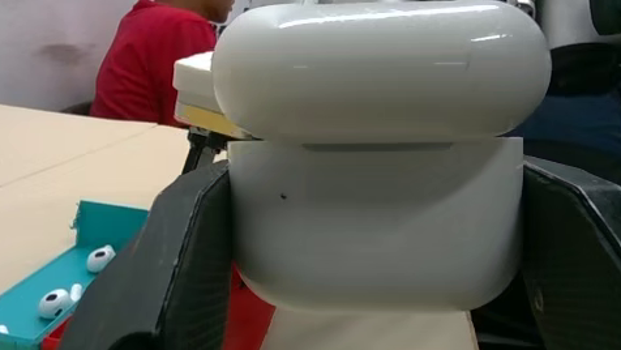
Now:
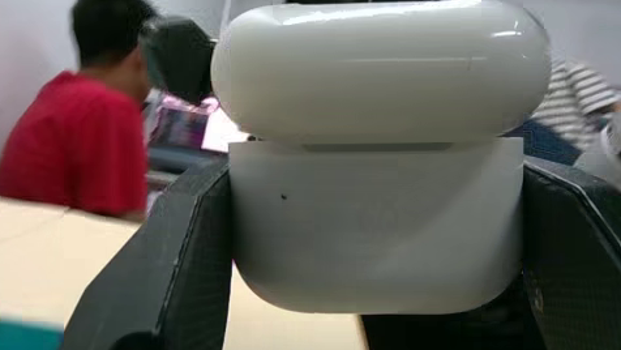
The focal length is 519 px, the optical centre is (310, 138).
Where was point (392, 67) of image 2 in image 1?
moved
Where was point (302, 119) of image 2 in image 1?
moved
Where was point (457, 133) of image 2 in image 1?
on the gripper
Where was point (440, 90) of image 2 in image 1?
moved
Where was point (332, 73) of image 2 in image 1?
moved
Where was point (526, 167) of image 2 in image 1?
on the gripper
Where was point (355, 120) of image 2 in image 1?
moved
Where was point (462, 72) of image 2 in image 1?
moved
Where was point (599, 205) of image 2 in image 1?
on the gripper
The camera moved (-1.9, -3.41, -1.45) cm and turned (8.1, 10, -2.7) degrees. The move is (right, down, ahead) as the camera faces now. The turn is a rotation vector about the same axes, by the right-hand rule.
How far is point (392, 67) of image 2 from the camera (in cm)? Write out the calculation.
In image 1: it moved, so can't triangulate
Depth ≈ 7.6 cm
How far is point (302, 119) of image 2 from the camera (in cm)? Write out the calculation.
In image 1: it moved, so can't triangulate
Depth ≈ 8.0 cm
